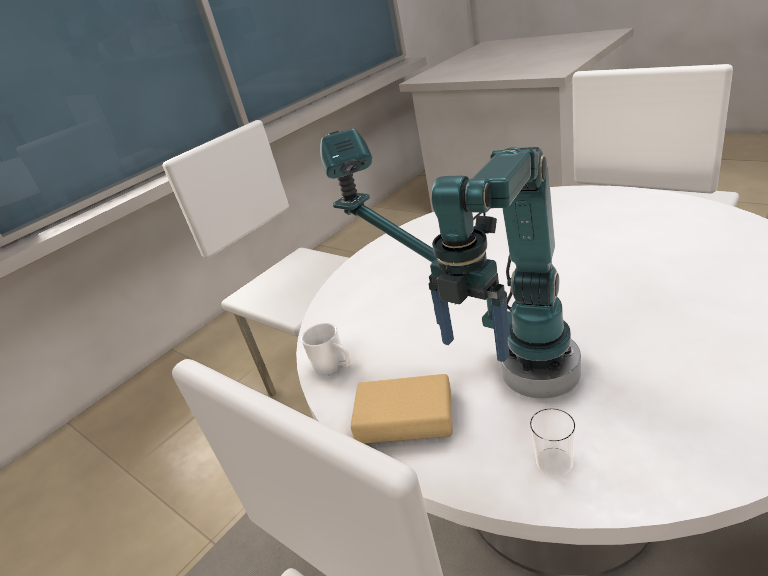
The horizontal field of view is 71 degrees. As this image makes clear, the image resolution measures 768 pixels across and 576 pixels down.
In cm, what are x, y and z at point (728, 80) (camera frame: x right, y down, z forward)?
(89.5, -53.9, 140.8)

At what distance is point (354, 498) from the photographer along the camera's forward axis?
1.921ft

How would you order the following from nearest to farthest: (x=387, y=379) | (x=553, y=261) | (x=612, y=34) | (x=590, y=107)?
1. (x=387, y=379)
2. (x=553, y=261)
3. (x=590, y=107)
4. (x=612, y=34)

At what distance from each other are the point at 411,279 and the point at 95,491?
150.4cm

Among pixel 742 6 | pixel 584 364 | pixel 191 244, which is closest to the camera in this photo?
pixel 584 364

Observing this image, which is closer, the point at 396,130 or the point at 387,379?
the point at 387,379

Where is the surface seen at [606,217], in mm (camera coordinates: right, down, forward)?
(617, -196, 1502)

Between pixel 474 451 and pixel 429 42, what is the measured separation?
356.5cm

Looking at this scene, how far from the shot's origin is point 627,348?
41.69 inches

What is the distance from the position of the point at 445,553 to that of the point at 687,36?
3.46 m

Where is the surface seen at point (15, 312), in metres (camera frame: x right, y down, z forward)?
(-1.468, 0.098, 2.158)

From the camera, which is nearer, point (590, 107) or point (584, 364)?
point (584, 364)

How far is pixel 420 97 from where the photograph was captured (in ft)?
9.86

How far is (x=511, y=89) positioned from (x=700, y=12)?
1.62 m

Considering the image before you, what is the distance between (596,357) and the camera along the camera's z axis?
1.05 meters

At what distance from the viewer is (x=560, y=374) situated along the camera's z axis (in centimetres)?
97.3

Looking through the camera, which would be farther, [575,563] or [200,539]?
[200,539]

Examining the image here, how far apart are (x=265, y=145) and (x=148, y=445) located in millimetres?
1273

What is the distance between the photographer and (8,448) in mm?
2236

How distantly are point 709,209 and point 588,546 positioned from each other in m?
0.95

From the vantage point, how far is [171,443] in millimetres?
2151

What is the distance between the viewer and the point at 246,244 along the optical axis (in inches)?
116.72

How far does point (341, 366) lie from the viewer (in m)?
1.18
